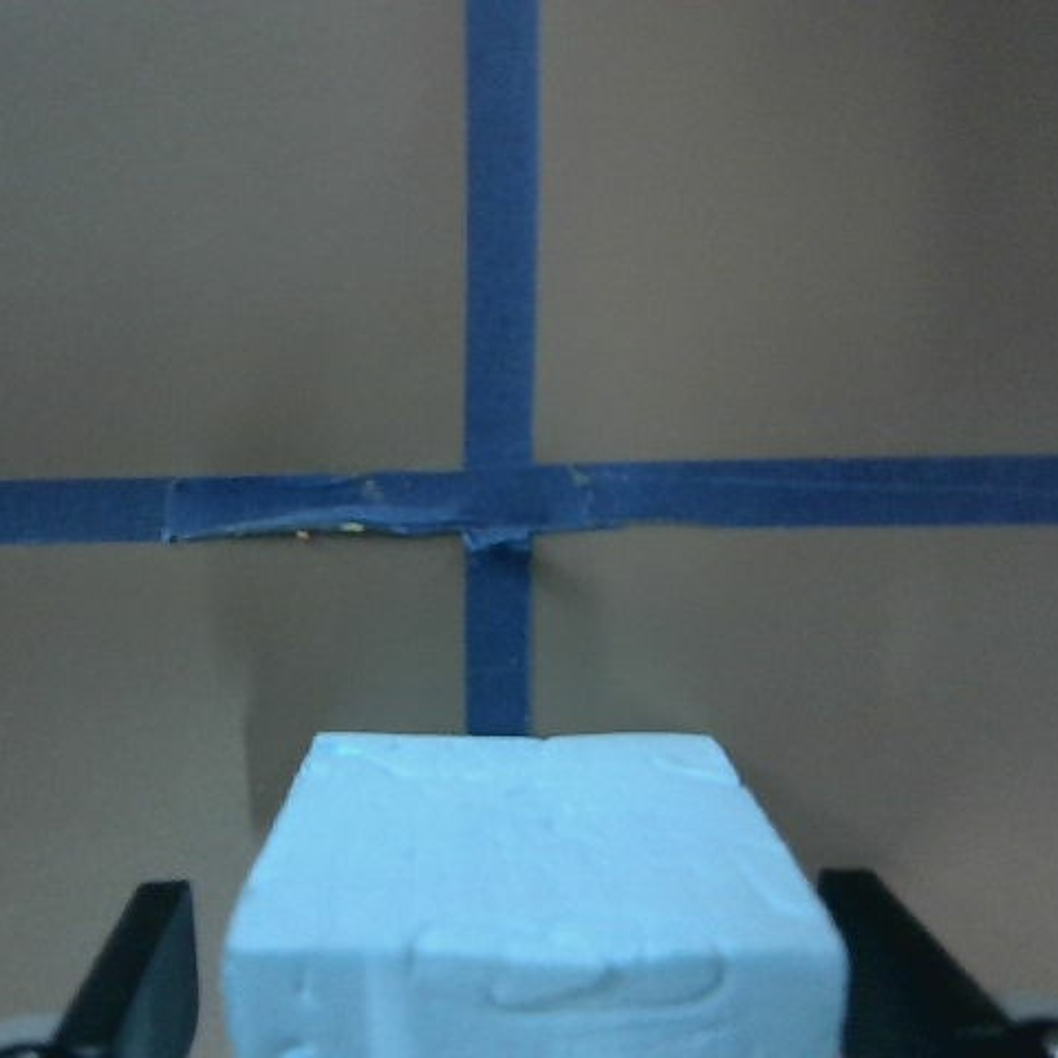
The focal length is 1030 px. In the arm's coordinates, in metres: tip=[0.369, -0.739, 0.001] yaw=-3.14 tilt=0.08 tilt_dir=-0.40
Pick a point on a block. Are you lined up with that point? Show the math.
Block: pixel (587, 893)
Going straight down, the gripper lands at: (498, 898)
Error right in the image ~ 0.010 m
Error up in the image ~ 0.024 m
Image right, in the arm's axes = (cos(yaw), sin(yaw)) = (cos(-3.14), sin(-3.14)) = (-1.000, -0.002)
Image up, in the arm's axes = (-sin(yaw), cos(yaw)) = (0.002, -1.000)
Move = error right * image right + error up * image up = 0.010 * (-1.000, -0.002) + 0.024 * (0.002, -1.000) = (-0.010, -0.024) m
Goal = tip + move = (0.369, -0.739) + (-0.010, -0.024) = (0.359, -0.763) m
Distance to move = sqrt((-0.010)**2 + (-0.024)**2) = 0.026 m
Lined up (within 0.02 m)? 0.026 >= 0.02, so no
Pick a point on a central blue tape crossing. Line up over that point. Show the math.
Central blue tape crossing: pixel (503, 126)
Going straight down, the gripper lands at: (498, 898)
Error right in the image ~ 0.002 m
Error up in the image ~ 0.115 m
Image right, in the arm's axes = (cos(yaw), sin(yaw)) = (cos(-3.14), sin(-3.14)) = (-1.000, -0.002)
Image up, in the arm's axes = (-sin(yaw), cos(yaw)) = (0.002, -1.000)
Move = error right * image right + error up * image up = 0.002 * (-1.000, -0.002) + 0.115 * (0.002, -1.000) = (-0.002, -0.115) m
Goal = tip + move = (0.369, -0.739) + (-0.002, -0.115) = (0.367, -0.854) m
Distance to move = sqrt((-0.002)**2 + (-0.115)**2) = 0.115 m
Already lined up (within 0.02 m)? 0.115 >= 0.02, so no
